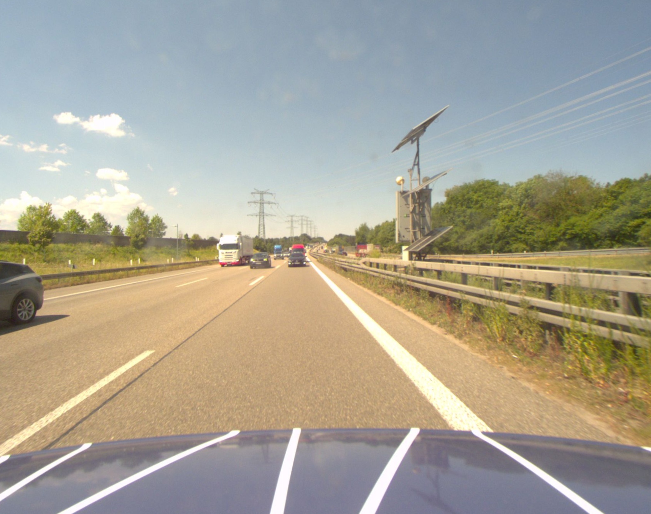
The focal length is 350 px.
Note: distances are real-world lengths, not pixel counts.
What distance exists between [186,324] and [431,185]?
896 cm

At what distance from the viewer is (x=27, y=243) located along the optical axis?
1689 inches

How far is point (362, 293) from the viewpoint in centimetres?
1350

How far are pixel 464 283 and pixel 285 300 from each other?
5938 mm

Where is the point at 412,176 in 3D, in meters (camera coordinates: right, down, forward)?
(3.34, -3.16, 13.99)

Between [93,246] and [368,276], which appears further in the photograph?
[93,246]

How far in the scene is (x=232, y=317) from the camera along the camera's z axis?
8.95 m

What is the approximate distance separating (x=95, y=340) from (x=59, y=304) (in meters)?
7.53

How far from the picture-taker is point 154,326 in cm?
800

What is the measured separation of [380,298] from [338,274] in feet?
38.6

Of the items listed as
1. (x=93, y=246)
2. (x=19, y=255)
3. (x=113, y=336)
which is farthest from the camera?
(x=93, y=246)

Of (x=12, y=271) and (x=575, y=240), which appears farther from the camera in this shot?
(x=575, y=240)

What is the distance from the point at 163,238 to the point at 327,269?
191 ft

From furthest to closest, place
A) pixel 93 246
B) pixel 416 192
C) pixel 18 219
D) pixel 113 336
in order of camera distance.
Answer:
pixel 18 219 → pixel 93 246 → pixel 416 192 → pixel 113 336

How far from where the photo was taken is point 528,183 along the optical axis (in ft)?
223

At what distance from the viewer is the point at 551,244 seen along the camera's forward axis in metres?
60.8

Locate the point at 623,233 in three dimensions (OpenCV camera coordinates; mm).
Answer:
(39240, -3154, 49934)

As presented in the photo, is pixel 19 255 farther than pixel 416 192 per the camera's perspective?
Yes

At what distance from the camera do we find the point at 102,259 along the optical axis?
50.9 m

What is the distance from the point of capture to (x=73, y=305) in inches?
463

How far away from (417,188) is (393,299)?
475 centimetres

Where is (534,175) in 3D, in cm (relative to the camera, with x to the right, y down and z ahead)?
(4059, -1596, 7226)

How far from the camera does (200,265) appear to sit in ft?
146
